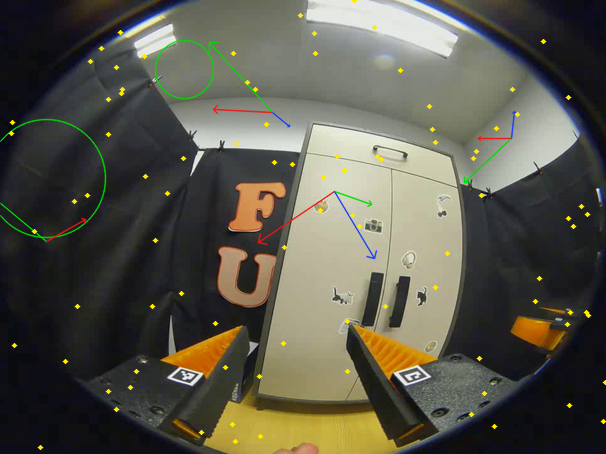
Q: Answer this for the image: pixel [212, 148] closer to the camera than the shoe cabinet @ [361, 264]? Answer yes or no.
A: no
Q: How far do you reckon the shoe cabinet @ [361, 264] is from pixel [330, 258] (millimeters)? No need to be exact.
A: The shoe cabinet @ [361, 264] and pixel [330, 258] sit about 79 mm from each other.
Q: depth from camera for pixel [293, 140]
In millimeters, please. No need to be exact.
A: Along the camera's viewing axis, pixel [293, 140] is 1761 mm out.
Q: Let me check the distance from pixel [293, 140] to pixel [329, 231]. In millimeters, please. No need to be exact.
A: The distance separating pixel [293, 140] and pixel [329, 231] is roughly 1591 mm.
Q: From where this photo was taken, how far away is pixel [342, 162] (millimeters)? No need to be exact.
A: The distance between the lens and pixel [342, 162] is 557 mm.
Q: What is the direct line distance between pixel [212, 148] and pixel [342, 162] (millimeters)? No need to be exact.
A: The direct distance between pixel [212, 148] and pixel [342, 162] works out to 1046 mm.
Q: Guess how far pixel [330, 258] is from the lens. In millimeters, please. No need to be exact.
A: From the viewpoint of this photo, pixel [330, 258] is 476 mm away.
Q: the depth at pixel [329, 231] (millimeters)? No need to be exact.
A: The camera sees pixel [329, 231] at a depth of 494 mm.
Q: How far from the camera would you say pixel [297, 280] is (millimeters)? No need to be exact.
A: In camera coordinates, pixel [297, 280] has a depth of 460 mm.
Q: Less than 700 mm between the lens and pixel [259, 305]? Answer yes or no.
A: no
